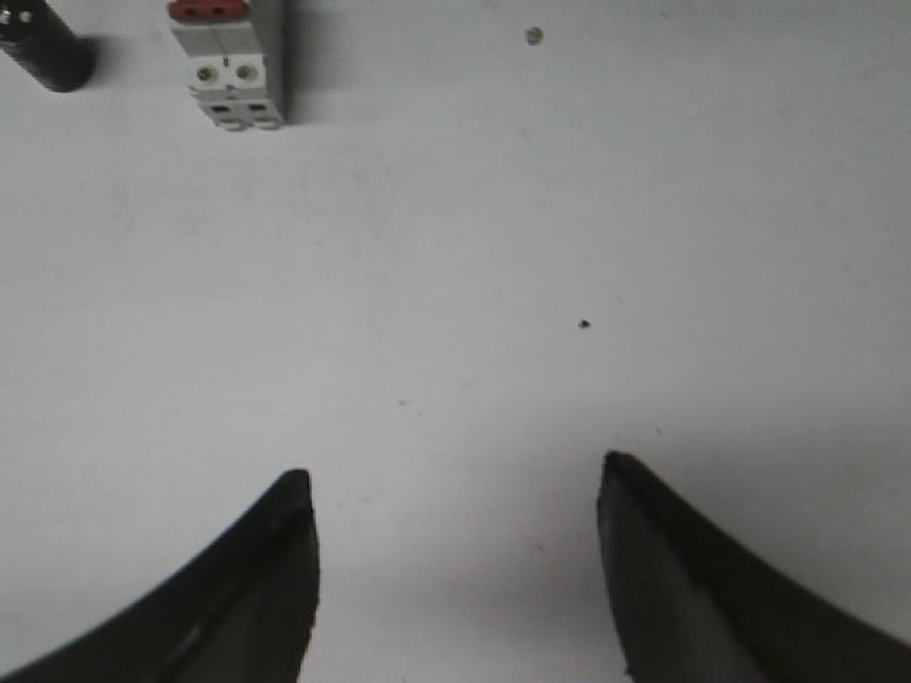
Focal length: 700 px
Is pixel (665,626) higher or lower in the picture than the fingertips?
lower

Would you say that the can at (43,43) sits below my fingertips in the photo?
no

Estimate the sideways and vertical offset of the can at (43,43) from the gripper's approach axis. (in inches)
left: 7.7 in, up: 3.1 in

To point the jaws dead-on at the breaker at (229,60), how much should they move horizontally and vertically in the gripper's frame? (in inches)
left: 4.2 in, up: 2.8 in

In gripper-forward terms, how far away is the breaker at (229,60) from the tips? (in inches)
approx. 9.7 in

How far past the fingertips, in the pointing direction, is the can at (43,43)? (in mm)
approx. 257 mm

